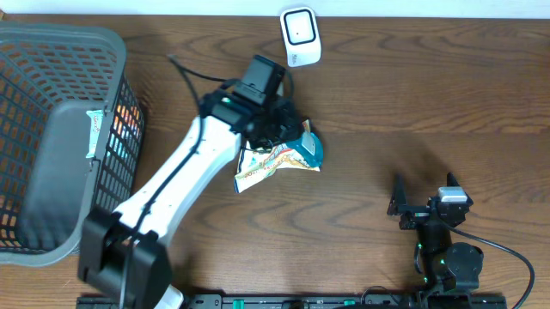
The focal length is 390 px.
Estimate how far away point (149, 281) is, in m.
0.42
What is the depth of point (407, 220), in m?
0.70
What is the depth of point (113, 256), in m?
0.46
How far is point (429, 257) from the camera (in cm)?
67.8
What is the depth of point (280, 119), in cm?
68.0
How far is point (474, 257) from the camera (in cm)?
59.7
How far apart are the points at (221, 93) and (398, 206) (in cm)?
37.7
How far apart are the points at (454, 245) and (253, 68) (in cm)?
41.0
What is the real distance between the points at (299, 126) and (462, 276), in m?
0.35
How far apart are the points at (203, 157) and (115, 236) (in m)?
0.14
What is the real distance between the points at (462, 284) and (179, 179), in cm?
44.0
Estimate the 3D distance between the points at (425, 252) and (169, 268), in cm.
45.3
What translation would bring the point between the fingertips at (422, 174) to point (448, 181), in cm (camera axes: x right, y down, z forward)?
4.8, 1.3, -0.4
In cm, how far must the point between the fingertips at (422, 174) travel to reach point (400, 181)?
5.6
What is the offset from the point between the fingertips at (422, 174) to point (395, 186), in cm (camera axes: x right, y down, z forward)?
-5.3, 2.3, -0.4
